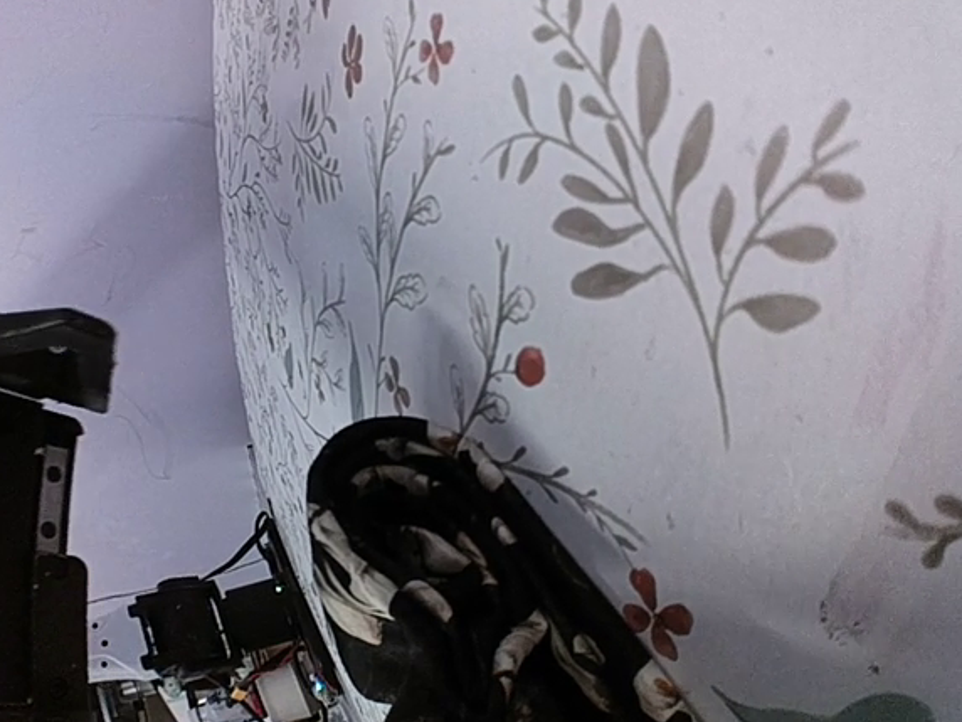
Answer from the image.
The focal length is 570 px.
[request] Specify the displacement of the fingertips to the cloth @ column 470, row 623, resolved along the gripper's left-right, up-down and forward-back axes.
[reply] left by 0.00 metres, then up by 0.02 metres, then back by 0.01 metres
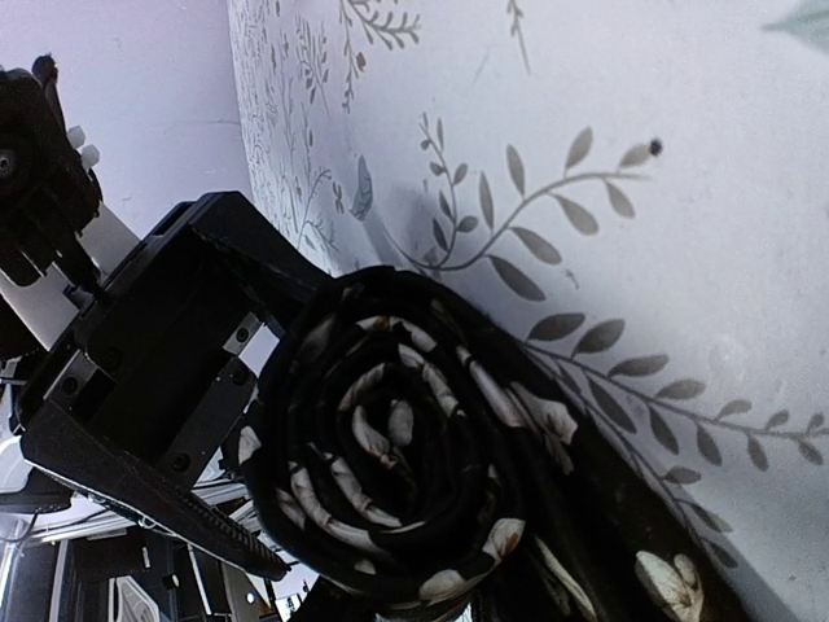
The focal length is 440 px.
[request] Specify the displacement of the fingertips to the black cloth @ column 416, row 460, resolved along the gripper's left-right, up-down and forward-back axes.
(A) left by 0.00 metres, then up by 0.03 metres, then back by 0.01 metres
(B) left by 0.00 metres, then down by 0.03 metres, then back by 0.01 metres
[reply] A
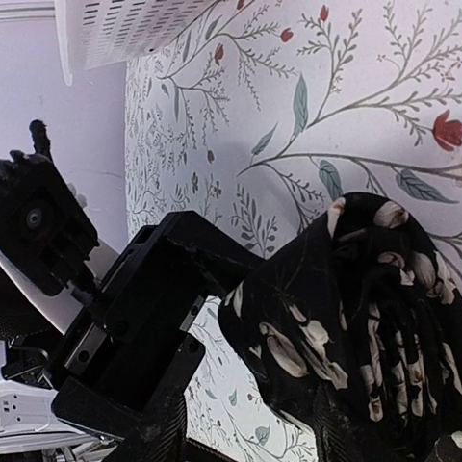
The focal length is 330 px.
[request] Specify the displacement of the fingertips to the black cloth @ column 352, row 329, resolved along the gripper's left-right, up-down and forward-back axes.
(A) left by 0.03 metres, then up by 0.03 metres, then back by 0.00 metres
(B) right by 0.03 metres, then down by 0.03 metres, then back by 0.00 metres
(C) right by 0.03 metres, then up by 0.03 metres, then back by 0.00 metres
(D) left by 0.03 metres, then down by 0.03 metres, then back by 0.00 metres
[reply] C
